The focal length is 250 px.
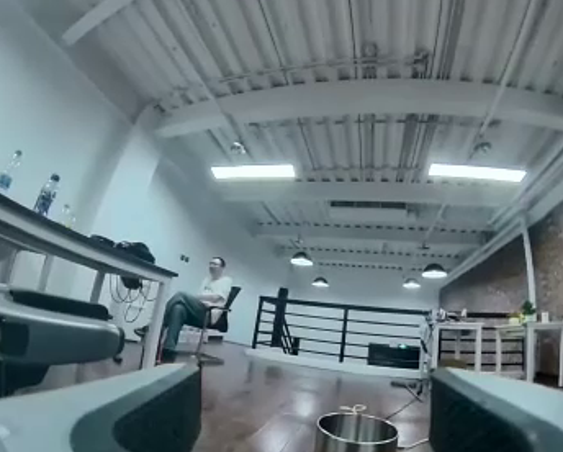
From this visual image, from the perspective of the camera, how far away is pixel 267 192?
4351 millimetres

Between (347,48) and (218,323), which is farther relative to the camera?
(218,323)

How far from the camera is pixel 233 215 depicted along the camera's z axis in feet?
17.33

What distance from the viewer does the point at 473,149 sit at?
6.874 feet

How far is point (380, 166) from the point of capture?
3.47m

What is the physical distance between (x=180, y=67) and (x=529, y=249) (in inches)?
211.92

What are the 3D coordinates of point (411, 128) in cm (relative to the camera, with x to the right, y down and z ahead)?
(156.6, -123.2, 269.4)

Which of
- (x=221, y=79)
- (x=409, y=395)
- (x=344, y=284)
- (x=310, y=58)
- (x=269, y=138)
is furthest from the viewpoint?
(x=344, y=284)

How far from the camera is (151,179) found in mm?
3124

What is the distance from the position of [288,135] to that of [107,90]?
2.32m

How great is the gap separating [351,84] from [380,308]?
3004 millimetres

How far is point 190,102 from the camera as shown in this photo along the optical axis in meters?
2.98

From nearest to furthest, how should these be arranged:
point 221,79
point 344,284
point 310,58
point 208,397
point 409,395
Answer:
point 208,397 → point 409,395 → point 310,58 → point 221,79 → point 344,284

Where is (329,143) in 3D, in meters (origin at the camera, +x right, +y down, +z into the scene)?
(0.645, -1.146, 3.280)

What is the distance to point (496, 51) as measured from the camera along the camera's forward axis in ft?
5.02

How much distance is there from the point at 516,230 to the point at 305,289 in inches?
198.68

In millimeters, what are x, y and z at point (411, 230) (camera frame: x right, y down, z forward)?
(2807, 60, 4886)

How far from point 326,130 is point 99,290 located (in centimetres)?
293.9

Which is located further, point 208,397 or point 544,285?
point 544,285

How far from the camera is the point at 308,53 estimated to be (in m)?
2.18

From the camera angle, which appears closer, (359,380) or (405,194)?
(359,380)

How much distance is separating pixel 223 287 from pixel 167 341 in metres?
0.90

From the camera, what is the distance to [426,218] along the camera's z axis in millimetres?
4085
